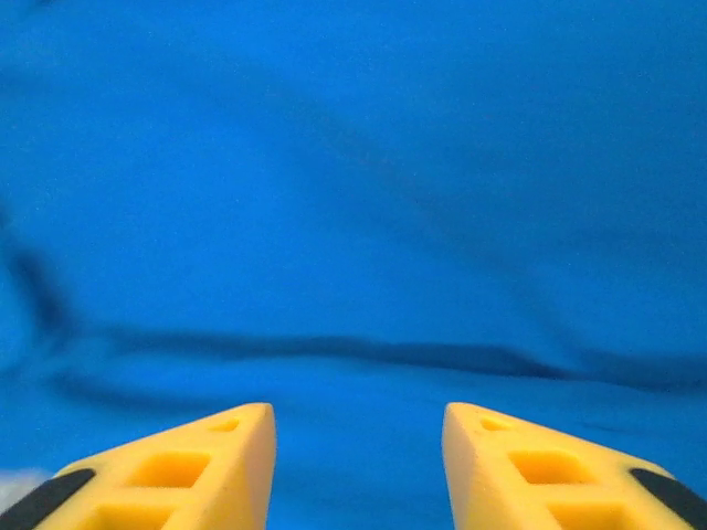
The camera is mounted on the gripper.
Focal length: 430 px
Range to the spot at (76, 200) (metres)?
0.292 m.

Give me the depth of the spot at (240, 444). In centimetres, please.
7.2 cm.

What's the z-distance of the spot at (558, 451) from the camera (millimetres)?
70 mm.

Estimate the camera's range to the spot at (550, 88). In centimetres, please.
20.5 cm.

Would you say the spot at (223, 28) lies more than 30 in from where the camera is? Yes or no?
No.

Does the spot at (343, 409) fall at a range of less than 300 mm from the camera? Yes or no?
Yes.

